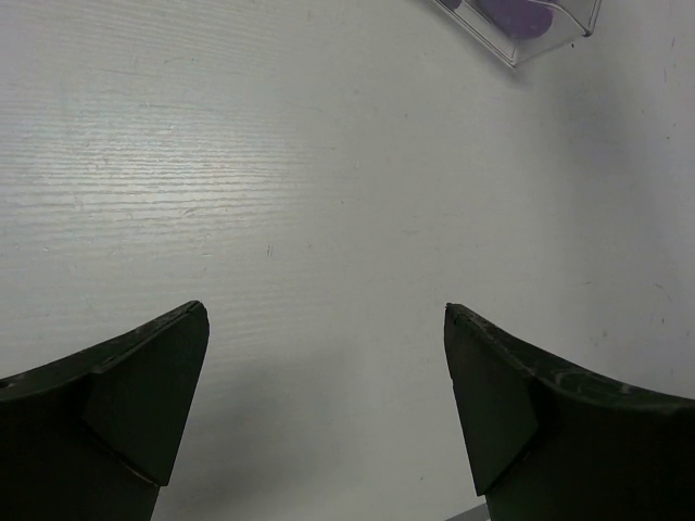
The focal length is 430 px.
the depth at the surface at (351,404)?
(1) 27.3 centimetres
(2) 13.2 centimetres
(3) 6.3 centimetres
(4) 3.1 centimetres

1

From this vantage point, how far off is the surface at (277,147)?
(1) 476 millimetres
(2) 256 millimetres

2

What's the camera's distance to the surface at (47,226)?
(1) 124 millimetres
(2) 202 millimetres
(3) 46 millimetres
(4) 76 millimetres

2

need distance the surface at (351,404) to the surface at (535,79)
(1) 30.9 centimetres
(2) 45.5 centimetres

1

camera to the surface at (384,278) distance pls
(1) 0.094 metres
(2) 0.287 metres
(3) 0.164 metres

2

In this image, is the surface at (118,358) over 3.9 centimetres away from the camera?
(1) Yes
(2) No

1

